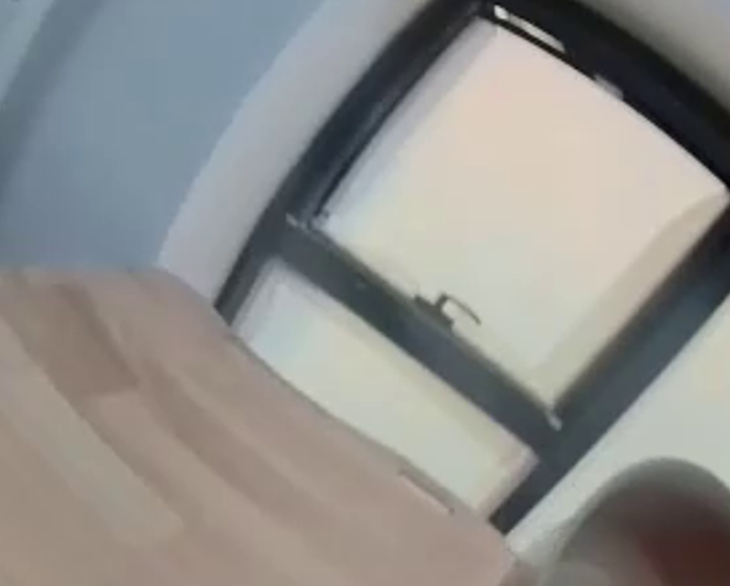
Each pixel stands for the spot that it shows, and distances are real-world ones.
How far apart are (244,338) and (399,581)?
0.874 metres

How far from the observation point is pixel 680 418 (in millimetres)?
740

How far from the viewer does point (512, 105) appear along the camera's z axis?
0.944m

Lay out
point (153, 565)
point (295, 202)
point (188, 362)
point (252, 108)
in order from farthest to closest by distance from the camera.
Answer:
point (295, 202) > point (252, 108) > point (188, 362) > point (153, 565)

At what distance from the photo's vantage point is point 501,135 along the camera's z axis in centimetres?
95.2

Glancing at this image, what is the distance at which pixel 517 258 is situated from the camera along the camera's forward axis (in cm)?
92.9

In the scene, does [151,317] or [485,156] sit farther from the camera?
[485,156]

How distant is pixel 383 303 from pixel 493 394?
337 mm

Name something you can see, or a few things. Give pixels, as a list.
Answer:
- bowl (669, 565)

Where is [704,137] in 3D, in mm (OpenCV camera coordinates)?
(709, -412, 738)

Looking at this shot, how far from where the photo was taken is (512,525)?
811 mm

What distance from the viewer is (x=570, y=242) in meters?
0.884

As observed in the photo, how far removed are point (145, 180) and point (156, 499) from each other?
69.9 cm

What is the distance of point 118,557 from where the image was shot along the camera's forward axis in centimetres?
26.9

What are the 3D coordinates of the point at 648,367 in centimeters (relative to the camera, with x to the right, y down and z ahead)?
(60.5, 12.6, 73.0)

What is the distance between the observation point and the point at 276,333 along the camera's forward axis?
111.7cm

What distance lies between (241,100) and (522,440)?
911 millimetres

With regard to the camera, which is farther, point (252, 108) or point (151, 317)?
point (252, 108)
